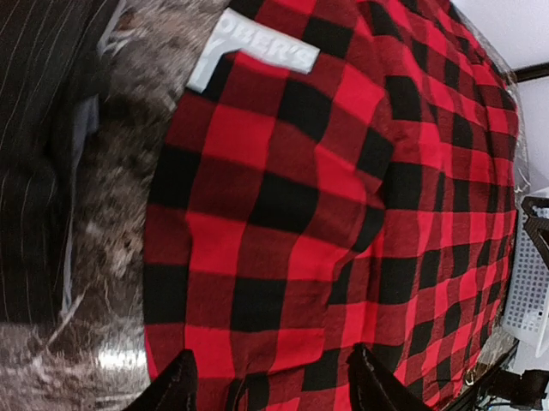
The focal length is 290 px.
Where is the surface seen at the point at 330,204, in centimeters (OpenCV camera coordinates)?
(4.1, -0.1, 18.6)

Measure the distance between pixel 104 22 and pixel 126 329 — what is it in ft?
0.575

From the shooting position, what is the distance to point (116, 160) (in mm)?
156

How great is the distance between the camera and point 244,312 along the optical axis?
0.185m

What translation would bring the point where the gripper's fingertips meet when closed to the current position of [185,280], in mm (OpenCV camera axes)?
(-52, -9, 77)

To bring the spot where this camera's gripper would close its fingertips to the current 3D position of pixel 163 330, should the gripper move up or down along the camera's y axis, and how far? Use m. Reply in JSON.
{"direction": "down", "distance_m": 0.022}

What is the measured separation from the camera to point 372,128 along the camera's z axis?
0.216m

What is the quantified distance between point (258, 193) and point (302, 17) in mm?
146

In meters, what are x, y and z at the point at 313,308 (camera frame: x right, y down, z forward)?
(0.035, 0.076, 0.208)

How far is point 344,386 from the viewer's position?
0.222m

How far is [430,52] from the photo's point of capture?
0.281 m

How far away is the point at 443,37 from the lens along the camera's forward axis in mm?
290

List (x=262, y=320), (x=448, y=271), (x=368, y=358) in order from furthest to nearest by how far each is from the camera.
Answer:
(x=448, y=271) → (x=262, y=320) → (x=368, y=358)

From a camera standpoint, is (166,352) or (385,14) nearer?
(166,352)

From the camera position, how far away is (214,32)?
0.181 metres

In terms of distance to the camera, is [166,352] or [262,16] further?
[262,16]

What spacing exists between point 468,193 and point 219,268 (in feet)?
1.041

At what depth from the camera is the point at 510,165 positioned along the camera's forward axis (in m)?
0.343

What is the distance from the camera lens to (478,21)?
42.9 centimetres

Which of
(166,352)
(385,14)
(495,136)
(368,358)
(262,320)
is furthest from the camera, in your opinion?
(495,136)

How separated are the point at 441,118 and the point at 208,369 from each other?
0.335 m

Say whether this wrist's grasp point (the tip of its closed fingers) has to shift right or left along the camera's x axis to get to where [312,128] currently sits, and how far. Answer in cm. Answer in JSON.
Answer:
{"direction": "right", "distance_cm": 2.8}

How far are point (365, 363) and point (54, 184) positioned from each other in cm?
13.6

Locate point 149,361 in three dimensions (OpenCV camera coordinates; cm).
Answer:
(-7.5, 9.9, 15.9)

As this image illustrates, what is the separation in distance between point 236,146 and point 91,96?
3.48 inches

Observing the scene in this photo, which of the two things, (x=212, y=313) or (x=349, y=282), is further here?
(x=349, y=282)

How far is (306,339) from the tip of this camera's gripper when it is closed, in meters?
0.122
